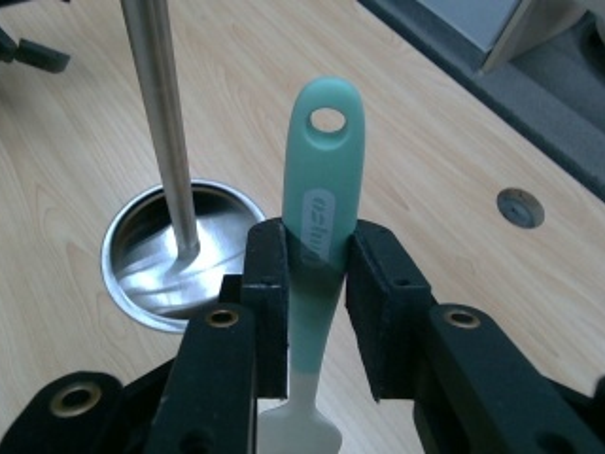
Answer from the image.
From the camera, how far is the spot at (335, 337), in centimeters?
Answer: 33.3 centimeters, roughly.
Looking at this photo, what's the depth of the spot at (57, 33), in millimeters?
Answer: Somewhere near 469 millimeters.
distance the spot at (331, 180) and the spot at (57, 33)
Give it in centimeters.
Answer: Somewhere around 52.9 centimeters.
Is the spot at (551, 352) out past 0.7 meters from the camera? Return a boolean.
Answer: False
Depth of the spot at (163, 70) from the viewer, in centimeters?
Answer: It's 18.8 centimeters away.
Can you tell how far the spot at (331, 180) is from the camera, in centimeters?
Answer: 9.1 centimeters or so.
